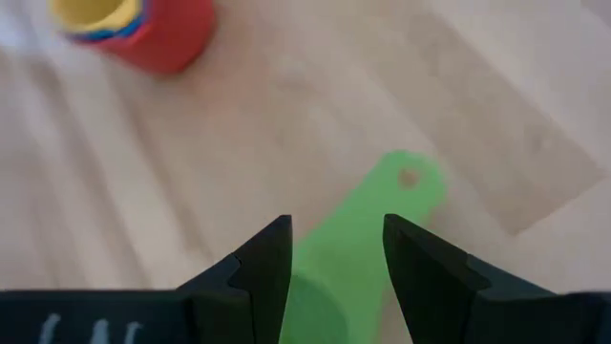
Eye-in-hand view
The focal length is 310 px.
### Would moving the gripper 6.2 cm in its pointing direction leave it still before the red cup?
Yes

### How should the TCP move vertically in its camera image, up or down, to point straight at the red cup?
up

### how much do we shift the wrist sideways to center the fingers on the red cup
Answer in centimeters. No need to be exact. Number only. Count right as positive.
-9

